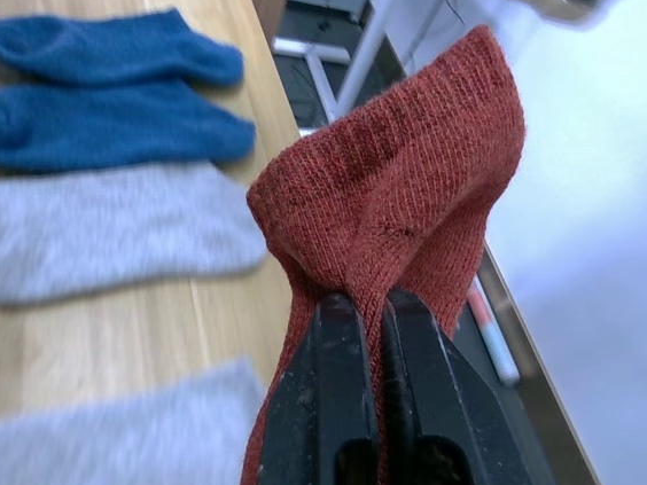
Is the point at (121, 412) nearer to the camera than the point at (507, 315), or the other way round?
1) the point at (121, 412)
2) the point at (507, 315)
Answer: 1
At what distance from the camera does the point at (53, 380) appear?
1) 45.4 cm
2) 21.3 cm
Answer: 2
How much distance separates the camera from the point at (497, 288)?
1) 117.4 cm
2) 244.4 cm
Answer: 1
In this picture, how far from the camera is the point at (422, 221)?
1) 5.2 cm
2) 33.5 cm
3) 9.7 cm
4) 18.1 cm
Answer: 3
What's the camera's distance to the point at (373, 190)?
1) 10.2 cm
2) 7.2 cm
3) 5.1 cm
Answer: 1
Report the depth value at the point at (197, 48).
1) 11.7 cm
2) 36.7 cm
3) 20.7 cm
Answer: 2
